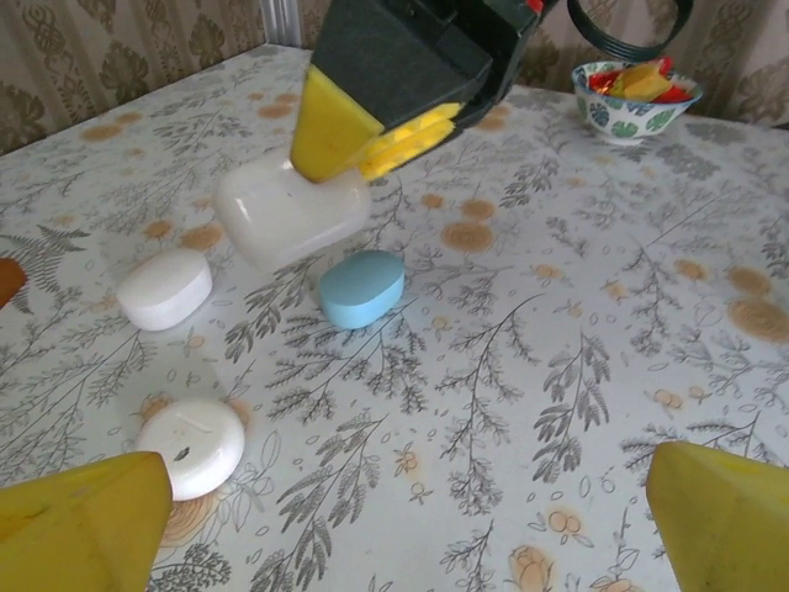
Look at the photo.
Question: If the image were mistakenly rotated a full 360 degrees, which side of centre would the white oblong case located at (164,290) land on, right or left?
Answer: left

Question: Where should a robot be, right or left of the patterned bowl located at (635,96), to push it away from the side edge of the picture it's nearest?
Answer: right

